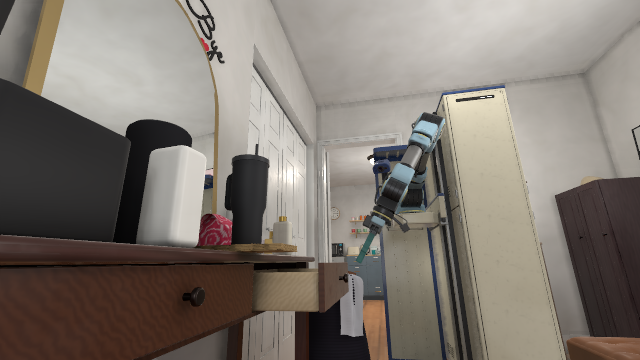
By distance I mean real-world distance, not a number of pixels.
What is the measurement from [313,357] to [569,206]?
254.2 centimetres

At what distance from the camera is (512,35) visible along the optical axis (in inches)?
93.66

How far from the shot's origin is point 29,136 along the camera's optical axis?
0.270m

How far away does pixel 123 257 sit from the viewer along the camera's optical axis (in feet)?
1.021

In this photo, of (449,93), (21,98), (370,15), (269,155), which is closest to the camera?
(21,98)

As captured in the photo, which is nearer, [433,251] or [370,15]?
[433,251]

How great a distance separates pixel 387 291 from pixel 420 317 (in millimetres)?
233

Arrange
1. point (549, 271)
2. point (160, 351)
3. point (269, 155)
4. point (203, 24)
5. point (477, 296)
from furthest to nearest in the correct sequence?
1. point (549, 271)
2. point (269, 155)
3. point (203, 24)
4. point (477, 296)
5. point (160, 351)

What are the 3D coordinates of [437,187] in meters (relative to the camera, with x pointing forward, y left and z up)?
(1.437, -0.595, -0.038)

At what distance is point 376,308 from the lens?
183.95 inches

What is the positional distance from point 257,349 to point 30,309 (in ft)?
5.267

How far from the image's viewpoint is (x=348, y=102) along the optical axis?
3.336 meters

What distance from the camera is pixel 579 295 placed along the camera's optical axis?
2385 mm

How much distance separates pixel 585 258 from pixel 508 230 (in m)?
1.908

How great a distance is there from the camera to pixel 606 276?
2.072 metres

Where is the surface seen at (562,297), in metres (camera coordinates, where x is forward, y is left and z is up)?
(2.405, -2.056, -0.996)

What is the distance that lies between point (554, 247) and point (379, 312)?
255.9 cm

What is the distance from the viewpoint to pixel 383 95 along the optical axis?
3207 millimetres

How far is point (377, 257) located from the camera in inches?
229.82

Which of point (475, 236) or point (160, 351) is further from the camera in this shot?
point (475, 236)

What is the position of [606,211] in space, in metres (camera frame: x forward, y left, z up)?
(2.048, -2.068, -0.227)

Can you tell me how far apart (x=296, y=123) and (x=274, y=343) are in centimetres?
178.3

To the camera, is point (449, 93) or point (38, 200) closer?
point (38, 200)
